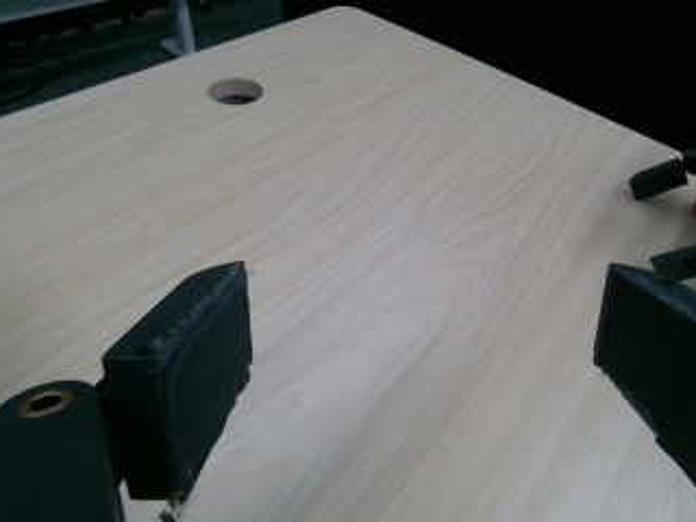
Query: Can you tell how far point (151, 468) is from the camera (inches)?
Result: About 2.7 inches.
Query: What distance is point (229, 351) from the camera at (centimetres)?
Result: About 8.7 centimetres.
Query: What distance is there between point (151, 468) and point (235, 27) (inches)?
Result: About 90.6 inches.
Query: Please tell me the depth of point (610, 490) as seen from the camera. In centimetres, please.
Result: About 22.9 centimetres.
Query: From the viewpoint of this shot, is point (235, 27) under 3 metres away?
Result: Yes.
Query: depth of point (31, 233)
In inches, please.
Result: About 12.3 inches.
